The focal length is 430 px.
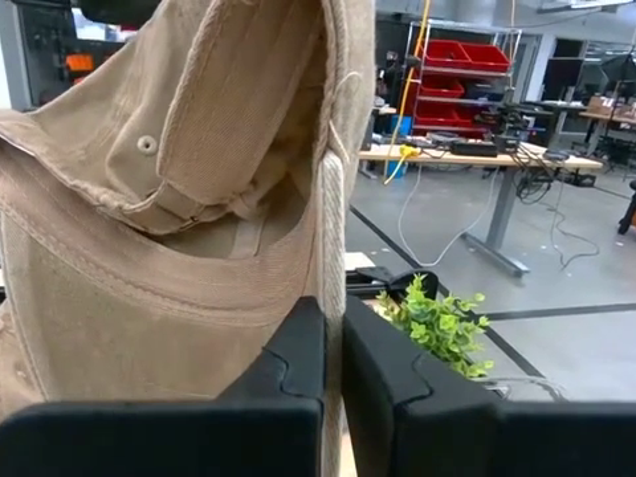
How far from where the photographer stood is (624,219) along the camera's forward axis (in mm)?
3910

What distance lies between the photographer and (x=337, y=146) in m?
0.103

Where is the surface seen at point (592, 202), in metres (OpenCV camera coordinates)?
(2.955, -0.394, 4.771)

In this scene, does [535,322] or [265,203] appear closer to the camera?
[265,203]

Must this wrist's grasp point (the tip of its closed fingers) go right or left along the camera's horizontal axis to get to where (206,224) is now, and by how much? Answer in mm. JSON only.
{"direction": "left", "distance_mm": 45}

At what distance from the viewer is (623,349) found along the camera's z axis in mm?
2276

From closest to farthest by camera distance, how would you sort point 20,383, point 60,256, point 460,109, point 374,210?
point 60,256 < point 20,383 < point 374,210 < point 460,109

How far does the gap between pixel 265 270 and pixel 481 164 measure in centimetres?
265.5

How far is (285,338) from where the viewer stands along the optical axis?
7.8cm

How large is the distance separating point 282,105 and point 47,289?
106 millimetres

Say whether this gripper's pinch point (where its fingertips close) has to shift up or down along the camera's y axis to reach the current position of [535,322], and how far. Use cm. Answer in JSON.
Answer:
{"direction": "down", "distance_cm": 45.1}

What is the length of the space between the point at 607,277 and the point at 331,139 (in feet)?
11.832

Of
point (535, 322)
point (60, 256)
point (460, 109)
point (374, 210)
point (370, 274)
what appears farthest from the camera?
point (460, 109)

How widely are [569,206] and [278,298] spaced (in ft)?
17.011

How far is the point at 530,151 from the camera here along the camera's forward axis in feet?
9.426

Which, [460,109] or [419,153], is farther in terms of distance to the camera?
[460,109]

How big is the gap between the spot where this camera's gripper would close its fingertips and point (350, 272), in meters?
0.691

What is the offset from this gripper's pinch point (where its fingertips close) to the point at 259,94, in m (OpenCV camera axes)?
(-0.021, -0.066, 0.027)

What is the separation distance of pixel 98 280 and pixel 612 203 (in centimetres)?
571.9

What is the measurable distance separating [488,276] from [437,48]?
10.588ft

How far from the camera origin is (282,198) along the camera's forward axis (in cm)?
15.9

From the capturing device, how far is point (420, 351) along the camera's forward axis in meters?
0.075

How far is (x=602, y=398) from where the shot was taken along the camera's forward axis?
1.903m

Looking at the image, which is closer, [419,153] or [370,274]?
[370,274]

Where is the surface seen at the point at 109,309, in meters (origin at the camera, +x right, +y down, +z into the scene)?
(-0.075, 0.026, 0.147)

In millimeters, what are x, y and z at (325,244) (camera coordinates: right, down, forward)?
(1, 1, 98)

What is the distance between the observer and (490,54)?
16.924 ft
